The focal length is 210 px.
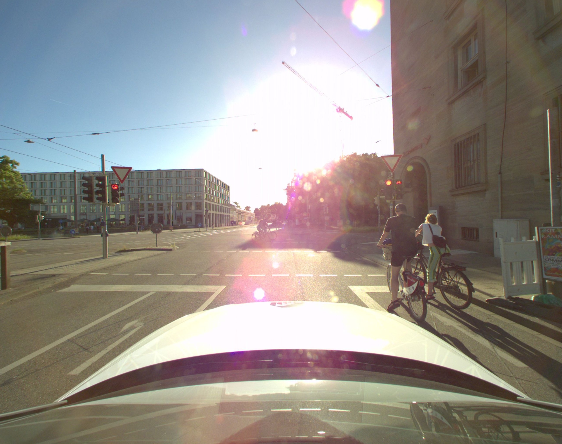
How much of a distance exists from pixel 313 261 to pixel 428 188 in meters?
7.60

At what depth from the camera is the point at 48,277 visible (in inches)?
240

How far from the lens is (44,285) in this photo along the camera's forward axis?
5.22 meters

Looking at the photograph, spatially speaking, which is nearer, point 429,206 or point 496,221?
point 496,221

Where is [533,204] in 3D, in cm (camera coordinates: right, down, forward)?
(762, -53, 625)

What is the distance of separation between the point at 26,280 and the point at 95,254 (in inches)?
254

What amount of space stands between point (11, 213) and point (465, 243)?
63309 mm

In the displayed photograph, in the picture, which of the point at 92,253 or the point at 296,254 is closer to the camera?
the point at 296,254

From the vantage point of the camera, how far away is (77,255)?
444 inches

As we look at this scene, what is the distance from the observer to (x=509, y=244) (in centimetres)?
362

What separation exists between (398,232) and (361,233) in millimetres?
20633

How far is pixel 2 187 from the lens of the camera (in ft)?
128

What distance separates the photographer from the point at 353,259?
8.84 meters

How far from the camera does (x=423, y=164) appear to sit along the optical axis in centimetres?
1123

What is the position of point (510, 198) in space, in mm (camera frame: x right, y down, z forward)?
(7633, -768, 6914)

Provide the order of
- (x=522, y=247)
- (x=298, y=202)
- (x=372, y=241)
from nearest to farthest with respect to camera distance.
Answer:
(x=522, y=247) < (x=372, y=241) < (x=298, y=202)

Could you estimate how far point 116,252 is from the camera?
1178cm

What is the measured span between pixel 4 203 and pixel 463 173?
61661 millimetres

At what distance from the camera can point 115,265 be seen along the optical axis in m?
7.83

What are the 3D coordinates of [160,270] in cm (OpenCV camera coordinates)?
(-391, 157, 696)

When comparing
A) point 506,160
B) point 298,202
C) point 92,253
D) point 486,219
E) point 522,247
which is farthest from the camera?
point 298,202

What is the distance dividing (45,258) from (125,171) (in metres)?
6.22

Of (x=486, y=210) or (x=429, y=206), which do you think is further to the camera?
(x=429, y=206)
